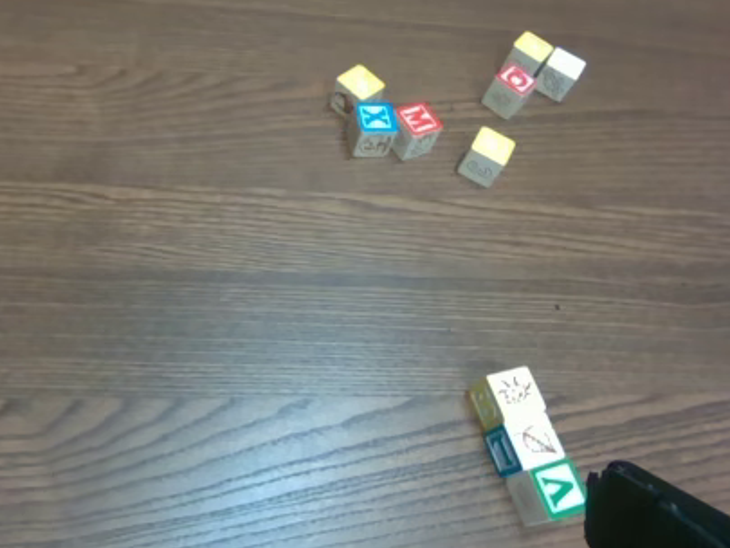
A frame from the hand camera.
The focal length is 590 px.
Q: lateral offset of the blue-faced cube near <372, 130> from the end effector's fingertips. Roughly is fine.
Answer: Right: 7 centimeters.
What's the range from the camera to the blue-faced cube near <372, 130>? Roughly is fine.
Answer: 45 centimeters.
